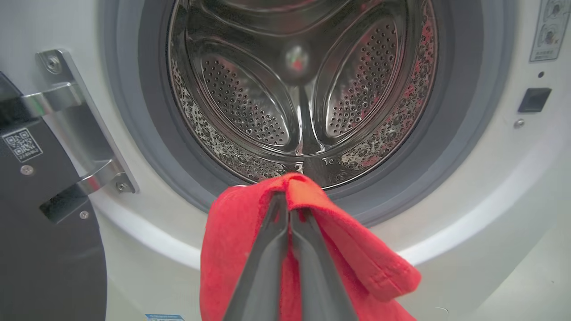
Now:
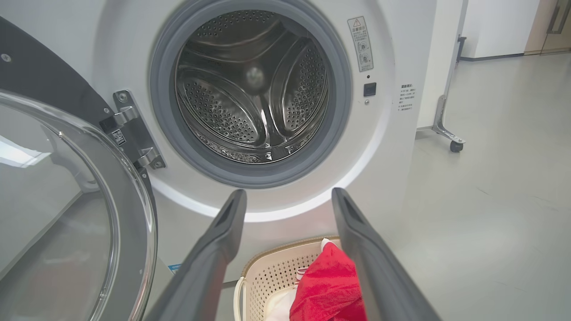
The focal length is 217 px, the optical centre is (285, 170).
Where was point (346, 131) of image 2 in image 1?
[466, 172]
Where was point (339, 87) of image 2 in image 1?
[478, 88]
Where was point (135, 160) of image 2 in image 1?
[69, 185]
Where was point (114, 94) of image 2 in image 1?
[38, 57]
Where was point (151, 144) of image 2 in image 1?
[110, 153]
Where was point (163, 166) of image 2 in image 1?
[131, 190]
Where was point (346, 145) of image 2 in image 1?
[455, 195]
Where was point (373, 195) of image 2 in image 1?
[466, 270]
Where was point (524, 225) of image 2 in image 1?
out of view
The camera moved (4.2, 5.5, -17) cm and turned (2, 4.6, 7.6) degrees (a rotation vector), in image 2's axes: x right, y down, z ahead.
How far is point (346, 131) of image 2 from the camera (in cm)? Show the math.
In image 1: (466, 172)
Lens distortion: too large to triangulate
Estimated depth ≈ 37.3 cm
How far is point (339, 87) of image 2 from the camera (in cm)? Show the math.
In image 1: (478, 88)
Lens distortion: too large to triangulate
Estimated depth ≈ 34.6 cm
